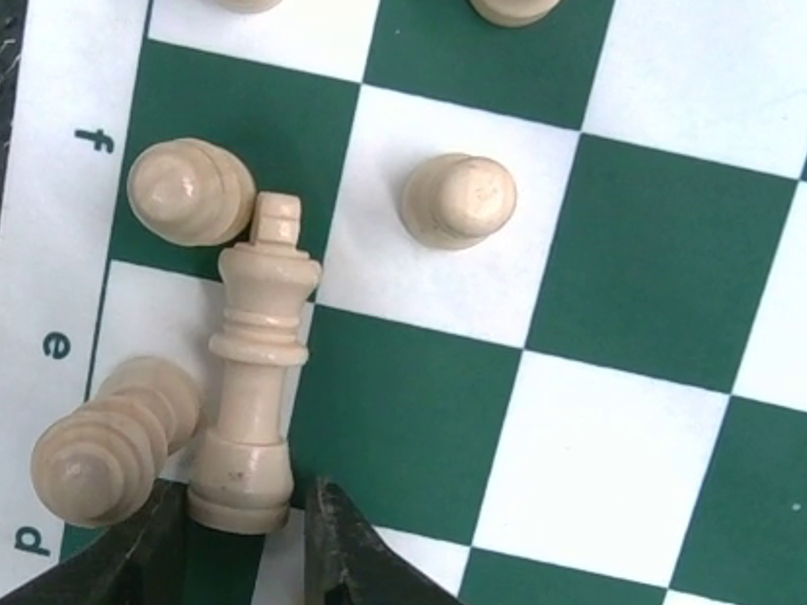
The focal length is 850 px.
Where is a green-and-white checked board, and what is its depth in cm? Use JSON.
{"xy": [733, 401], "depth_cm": 14.6}
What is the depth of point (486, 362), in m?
0.147
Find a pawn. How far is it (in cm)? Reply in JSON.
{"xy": [457, 207], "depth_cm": 11.6}
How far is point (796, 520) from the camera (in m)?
0.149
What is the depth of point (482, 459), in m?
0.150
